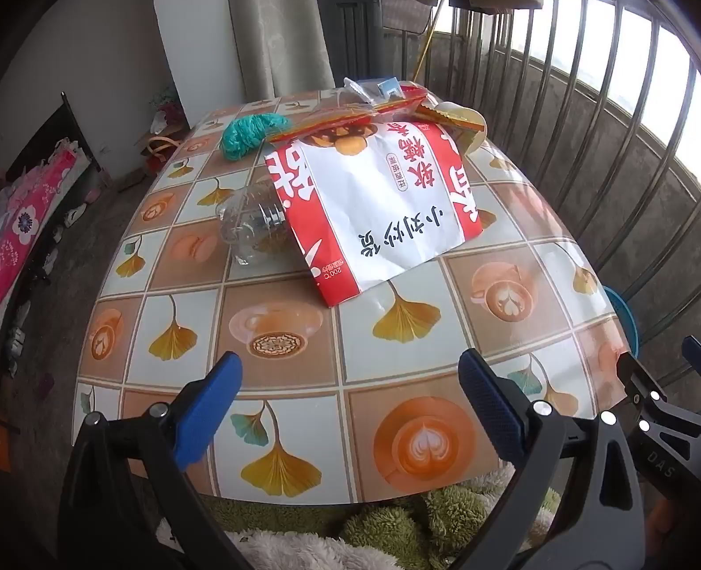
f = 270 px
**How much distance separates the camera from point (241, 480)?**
0.134 meters

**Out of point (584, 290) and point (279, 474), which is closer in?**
point (279, 474)

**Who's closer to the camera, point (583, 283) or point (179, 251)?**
point (583, 283)

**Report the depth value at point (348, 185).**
0.197 meters

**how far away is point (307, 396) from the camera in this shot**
0.170 meters

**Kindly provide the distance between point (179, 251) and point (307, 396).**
0.210 meters

